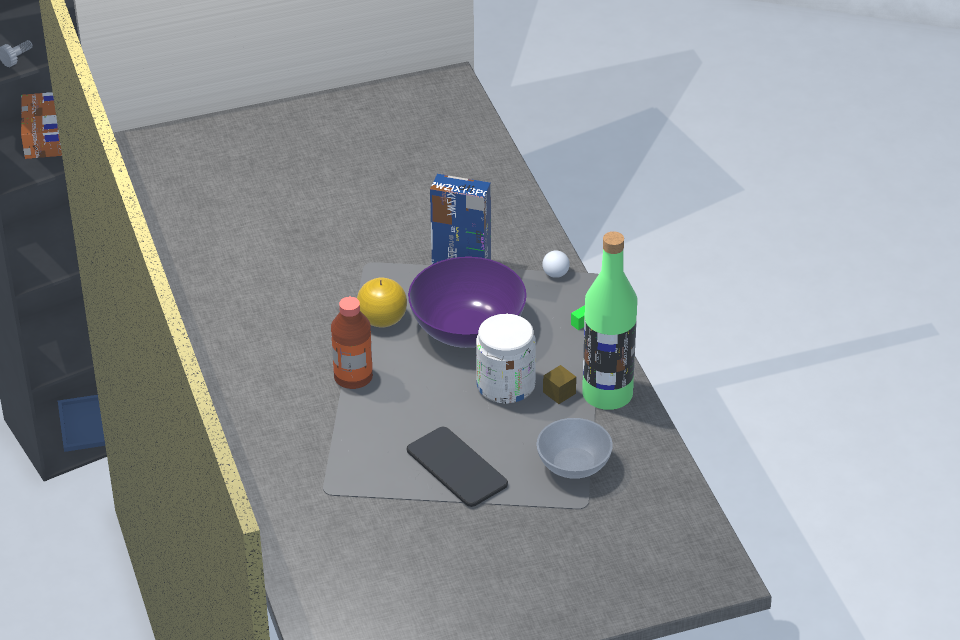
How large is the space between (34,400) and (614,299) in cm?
183.3

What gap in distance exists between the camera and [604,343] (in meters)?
3.60

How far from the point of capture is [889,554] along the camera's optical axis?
4.71 m

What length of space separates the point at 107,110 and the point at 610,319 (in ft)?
3.53

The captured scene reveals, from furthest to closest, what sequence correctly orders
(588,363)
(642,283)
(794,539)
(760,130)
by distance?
1. (760,130)
2. (642,283)
3. (794,539)
4. (588,363)

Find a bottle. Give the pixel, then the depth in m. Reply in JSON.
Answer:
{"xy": [351, 345], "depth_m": 3.667}

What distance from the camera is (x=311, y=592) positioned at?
342.1 centimetres

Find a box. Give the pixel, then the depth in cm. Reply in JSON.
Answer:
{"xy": [460, 218], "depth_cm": 381.4}

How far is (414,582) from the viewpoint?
343.4 centimetres

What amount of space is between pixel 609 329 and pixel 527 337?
13.3 cm

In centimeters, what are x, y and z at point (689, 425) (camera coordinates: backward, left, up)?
(-497.7, -42.2, -21.2)

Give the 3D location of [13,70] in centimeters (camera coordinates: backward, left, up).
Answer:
(-427.7, 80.7, 43.1)

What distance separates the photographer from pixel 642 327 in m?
5.20

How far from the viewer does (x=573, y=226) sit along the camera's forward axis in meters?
5.45

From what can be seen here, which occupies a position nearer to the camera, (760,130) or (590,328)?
(590,328)

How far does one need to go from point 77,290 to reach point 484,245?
1333 mm

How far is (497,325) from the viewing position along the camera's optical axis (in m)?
3.66

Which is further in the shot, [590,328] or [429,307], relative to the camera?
[429,307]

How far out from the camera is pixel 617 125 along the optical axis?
5.72 meters
